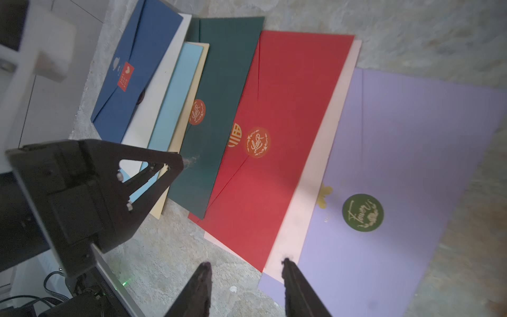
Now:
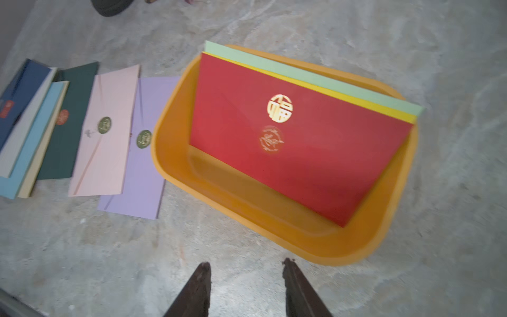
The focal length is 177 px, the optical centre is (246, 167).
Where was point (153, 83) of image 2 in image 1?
[397, 89]
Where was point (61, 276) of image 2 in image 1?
out of view
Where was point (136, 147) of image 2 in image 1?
[341, 221]
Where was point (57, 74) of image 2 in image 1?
[191, 27]
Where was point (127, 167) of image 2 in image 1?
[317, 250]
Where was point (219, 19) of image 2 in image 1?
out of view
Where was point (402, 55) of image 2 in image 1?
out of view
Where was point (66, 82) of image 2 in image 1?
[206, 47]
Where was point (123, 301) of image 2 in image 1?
out of view
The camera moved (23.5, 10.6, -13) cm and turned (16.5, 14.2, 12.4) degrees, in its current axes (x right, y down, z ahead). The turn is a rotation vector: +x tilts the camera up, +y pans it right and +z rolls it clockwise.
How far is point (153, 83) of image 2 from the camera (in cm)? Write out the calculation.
In image 1: (397, 89)
Lens distortion: small
With the camera's turn undone = (397, 89) rotated by (-16.5, -14.2, -12.4) degrees = (314, 131)
Disparity in x = 314 − 153 = 161 px
Pixels from centre = 314 − 246 = 68 px
Depth = (focal length × move right − pixels from centre × move ahead) ÷ disparity = (177 × 23.5 − 68 × (-13)) ÷ 161 = (4159.5 − (-884)) ÷ 161 = 5043.5 ÷ 161 = 31.3 cm
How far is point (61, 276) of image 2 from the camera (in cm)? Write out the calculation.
In image 1: out of view, so can't triangulate
Estimated depth ≈ 26.7 cm
